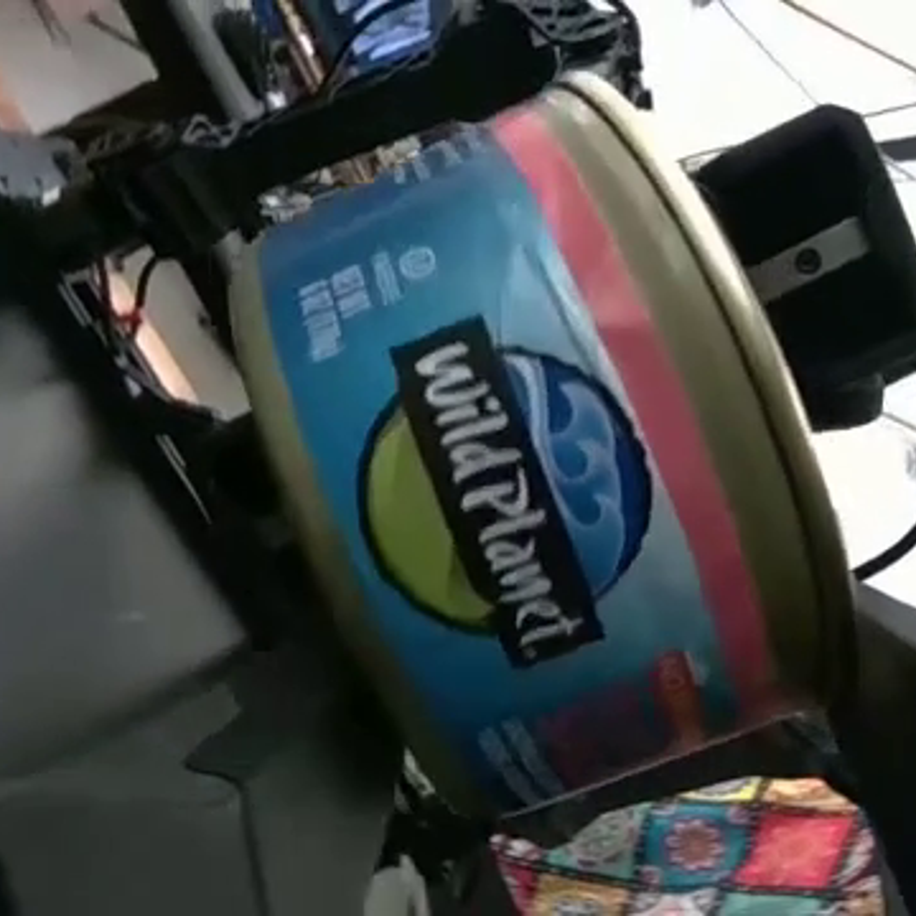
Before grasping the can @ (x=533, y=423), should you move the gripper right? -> No
